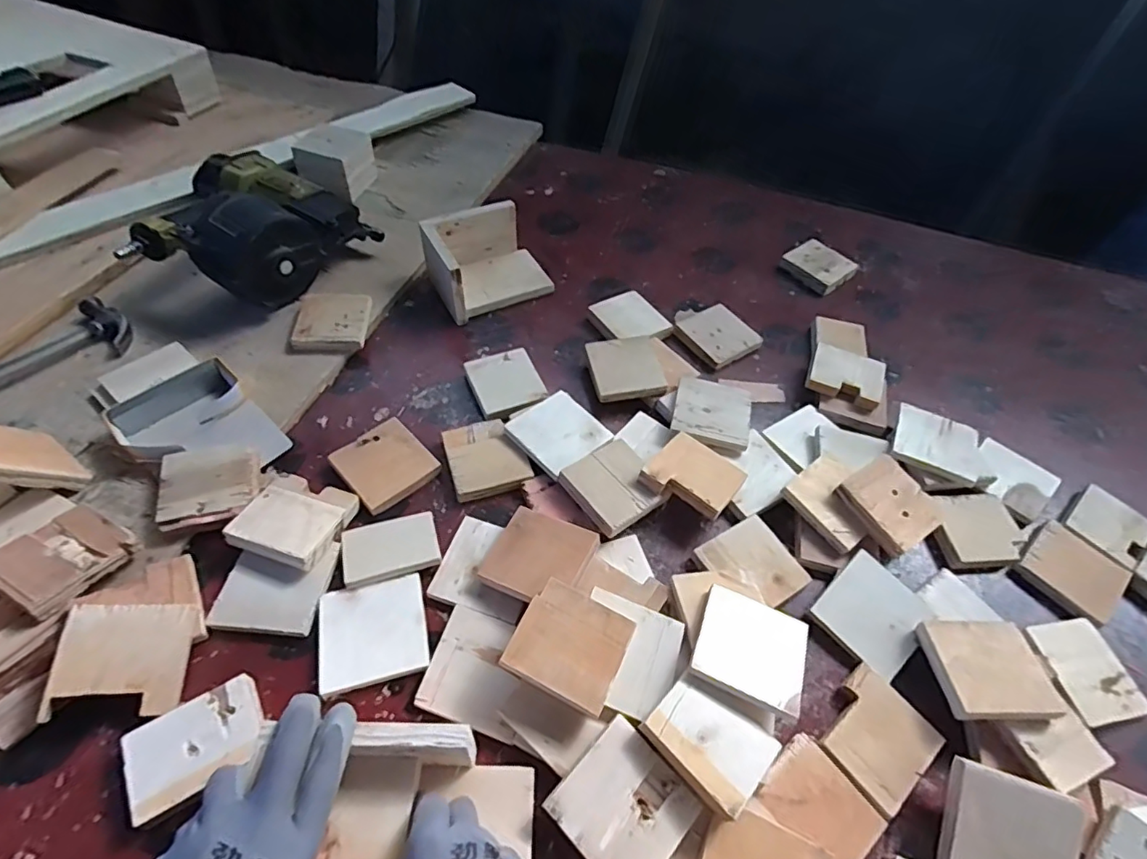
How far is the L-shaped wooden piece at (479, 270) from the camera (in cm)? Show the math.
Edge pixels: (434, 287), (530, 253)
Real size ≈ 14.5 cm
Size in pixels = √((530 - 434)² + (287 - 253)²) = 102 px
Focal length ≈ 560 px
Depth = focal length · real size / size in pixels = 560 · 14.5 / 102 = 79.6 cm
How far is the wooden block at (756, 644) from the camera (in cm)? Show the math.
Edge pixels: (699, 628), (804, 677)
Real size ≈ 10.0 cm
Size in pixels = √((804 - 699)² + (677 - 628)²) = 116 px
Depth = focal length · real size / size in pixels = 560 · 10.0 / 116 = 48.3 cm
